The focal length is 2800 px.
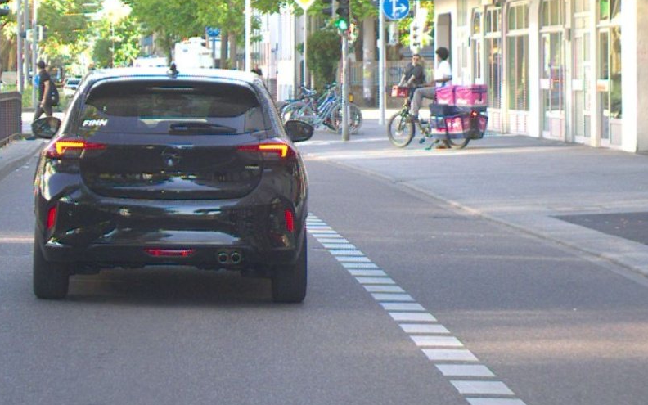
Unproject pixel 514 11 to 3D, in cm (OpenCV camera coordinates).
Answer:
(449, -449, 6627)

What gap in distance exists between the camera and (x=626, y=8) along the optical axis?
51230 mm

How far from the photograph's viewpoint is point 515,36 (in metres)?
66.4

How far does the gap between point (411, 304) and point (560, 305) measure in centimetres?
92

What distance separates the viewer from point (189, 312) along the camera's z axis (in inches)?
638

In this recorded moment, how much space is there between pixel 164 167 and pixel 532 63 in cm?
4688

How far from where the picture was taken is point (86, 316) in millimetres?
15984

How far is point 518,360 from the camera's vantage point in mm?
14205

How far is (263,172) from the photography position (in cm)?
1646

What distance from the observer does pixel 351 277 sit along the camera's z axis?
62.6 feet

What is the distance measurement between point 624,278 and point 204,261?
3.95m

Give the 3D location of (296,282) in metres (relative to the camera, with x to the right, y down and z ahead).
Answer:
(-0.16, 0.47, 16.85)

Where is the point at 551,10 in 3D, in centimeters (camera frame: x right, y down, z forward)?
(486, -409, 6006)

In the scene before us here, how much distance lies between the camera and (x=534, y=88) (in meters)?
62.8

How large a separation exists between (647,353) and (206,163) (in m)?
3.12

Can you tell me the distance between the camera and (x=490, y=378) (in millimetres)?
13426
